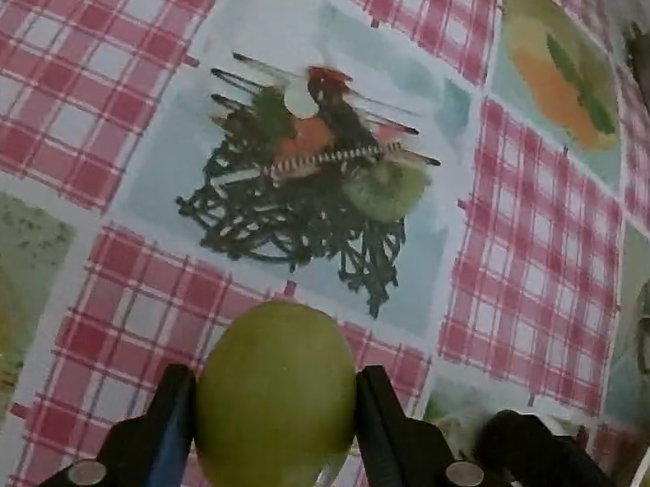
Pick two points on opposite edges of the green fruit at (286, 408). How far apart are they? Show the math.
Real size: about 3.5 cm
Edge pixels: (195, 408), (354, 408)
Size in pixels = 354 - 195 = 159 px
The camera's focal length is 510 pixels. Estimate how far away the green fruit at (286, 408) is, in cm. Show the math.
Depth = focal length * real size / size in pixels = 510 * 3.5 / 159 = 11.2 cm
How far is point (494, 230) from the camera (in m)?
0.201
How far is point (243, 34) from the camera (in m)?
0.175
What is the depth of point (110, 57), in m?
0.156
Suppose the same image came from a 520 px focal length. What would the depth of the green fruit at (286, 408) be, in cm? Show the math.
Depth = focal length * real size / size in pixels = 520 * 3.5 / 159 = 11.4 cm
